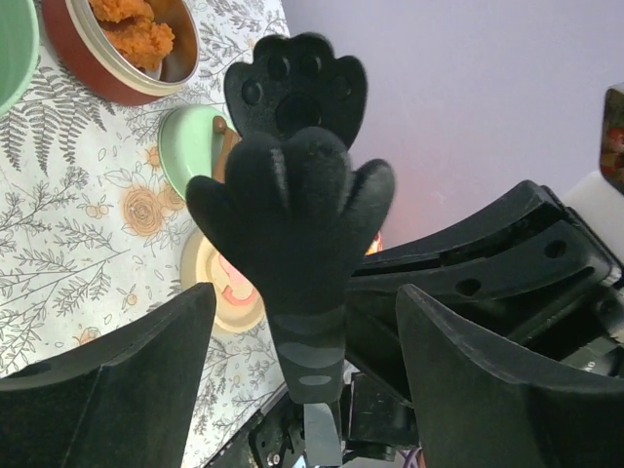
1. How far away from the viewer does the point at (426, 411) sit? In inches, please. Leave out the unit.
4.3
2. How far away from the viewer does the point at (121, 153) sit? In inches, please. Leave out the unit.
14.0
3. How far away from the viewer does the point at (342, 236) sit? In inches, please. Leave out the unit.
3.6
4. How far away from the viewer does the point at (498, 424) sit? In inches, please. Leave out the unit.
2.7
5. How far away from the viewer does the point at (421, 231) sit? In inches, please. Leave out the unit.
27.5
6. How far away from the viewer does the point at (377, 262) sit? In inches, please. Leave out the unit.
7.1
